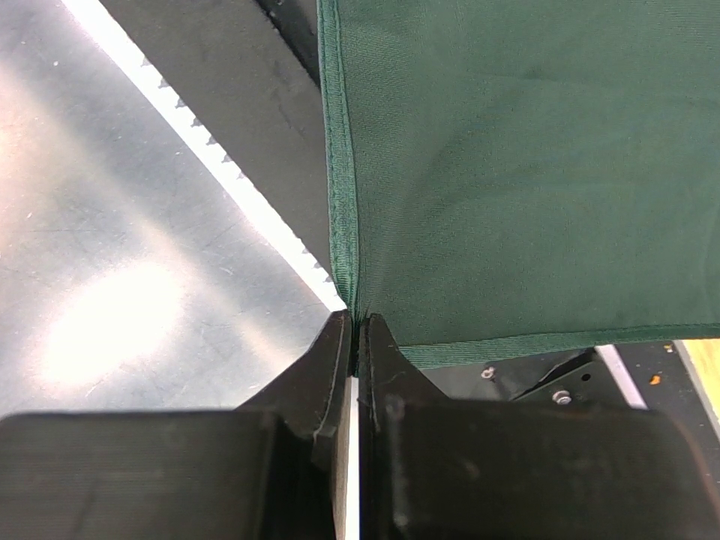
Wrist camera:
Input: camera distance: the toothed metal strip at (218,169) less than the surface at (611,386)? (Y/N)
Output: Y
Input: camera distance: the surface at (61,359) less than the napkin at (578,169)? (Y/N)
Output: N
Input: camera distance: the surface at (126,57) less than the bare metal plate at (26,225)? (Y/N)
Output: Y
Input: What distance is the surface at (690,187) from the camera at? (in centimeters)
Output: Close to 25.7cm.
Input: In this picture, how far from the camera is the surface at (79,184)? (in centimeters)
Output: Depth: 24.6cm.
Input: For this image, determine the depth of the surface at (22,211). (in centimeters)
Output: Estimated at 25.2cm.
